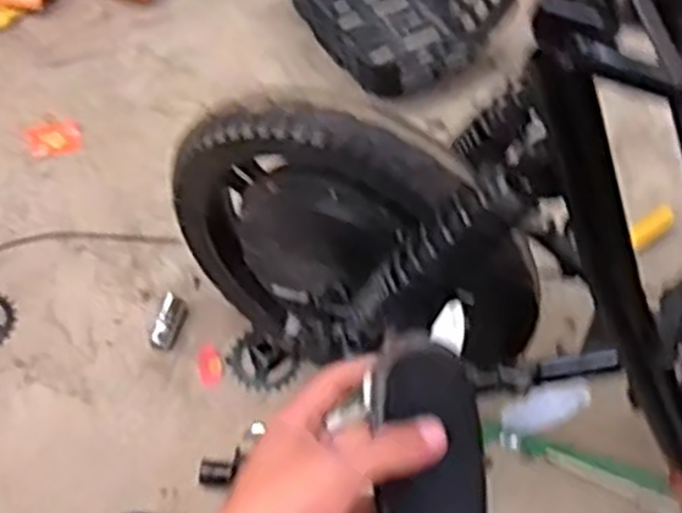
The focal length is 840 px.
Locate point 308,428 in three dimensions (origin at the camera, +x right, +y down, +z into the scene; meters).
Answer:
(-0.017, 0.086, 0.421)

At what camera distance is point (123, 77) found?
50.67 inches

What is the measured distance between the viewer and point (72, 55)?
1.295 metres

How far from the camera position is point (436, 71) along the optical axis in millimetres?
1262

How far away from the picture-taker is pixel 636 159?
122.6 centimetres

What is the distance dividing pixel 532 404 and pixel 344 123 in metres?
0.468

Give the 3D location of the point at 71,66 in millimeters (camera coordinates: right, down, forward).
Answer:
(-412, -289, 1283)

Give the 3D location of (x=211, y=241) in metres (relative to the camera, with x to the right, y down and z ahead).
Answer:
(-0.136, -0.016, 0.883)

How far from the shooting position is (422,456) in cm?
40.4

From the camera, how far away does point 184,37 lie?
134.0 centimetres

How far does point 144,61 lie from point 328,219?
25.47 inches

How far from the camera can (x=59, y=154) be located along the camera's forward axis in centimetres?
117.5

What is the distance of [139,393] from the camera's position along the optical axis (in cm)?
100.1

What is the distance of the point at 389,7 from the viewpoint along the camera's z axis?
1.363 metres
